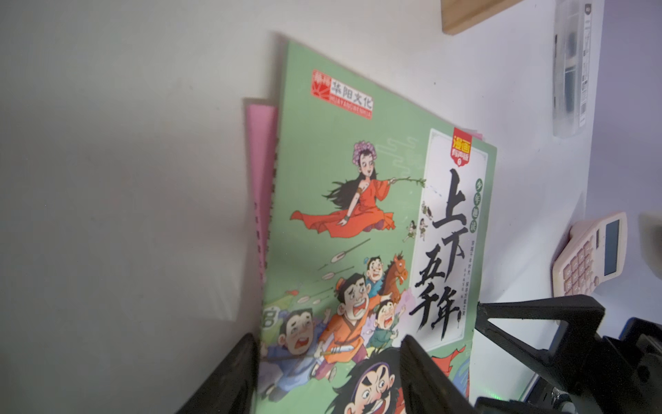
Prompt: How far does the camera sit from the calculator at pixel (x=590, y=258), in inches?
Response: Approximately 13.2 inches

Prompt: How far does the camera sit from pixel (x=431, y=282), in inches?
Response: Approximately 5.9 inches

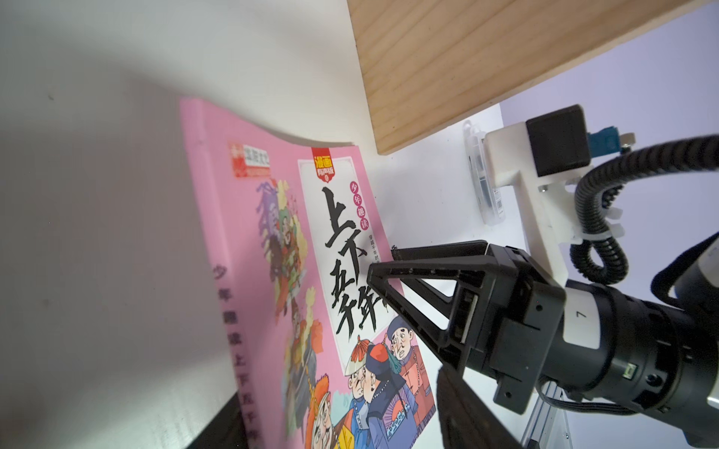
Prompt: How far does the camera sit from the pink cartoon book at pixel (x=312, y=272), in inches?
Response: Approximately 6.0 inches

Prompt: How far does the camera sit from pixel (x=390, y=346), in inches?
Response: Approximately 8.1 inches

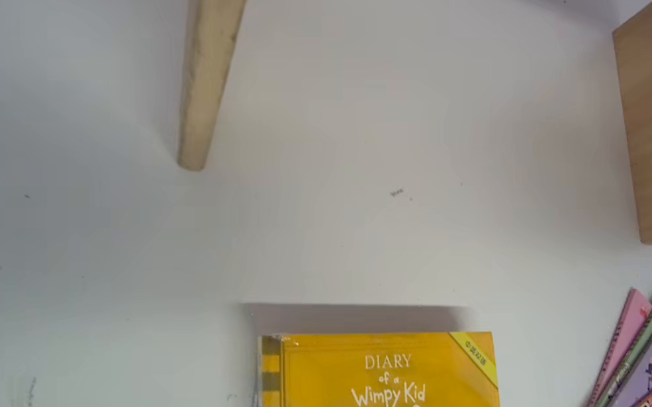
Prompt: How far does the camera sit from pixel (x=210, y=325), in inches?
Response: Approximately 9.4 inches

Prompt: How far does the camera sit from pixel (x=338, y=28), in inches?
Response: Approximately 13.3 inches

